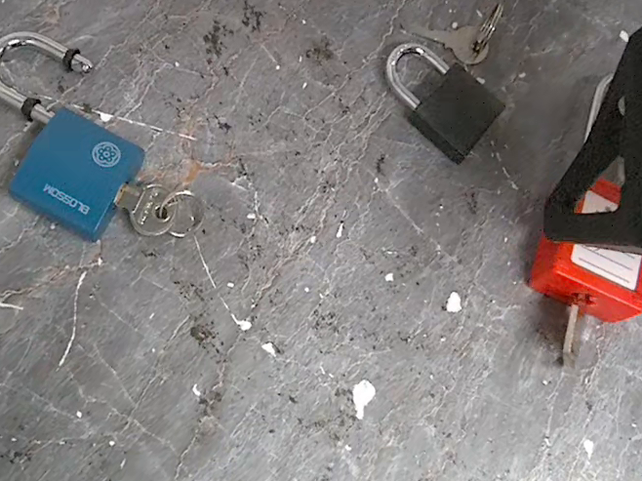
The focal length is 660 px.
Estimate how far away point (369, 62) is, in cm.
28.3
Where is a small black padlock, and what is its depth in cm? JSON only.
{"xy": [460, 109], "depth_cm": 27.2}
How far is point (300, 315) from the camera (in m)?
0.248
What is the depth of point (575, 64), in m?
0.299
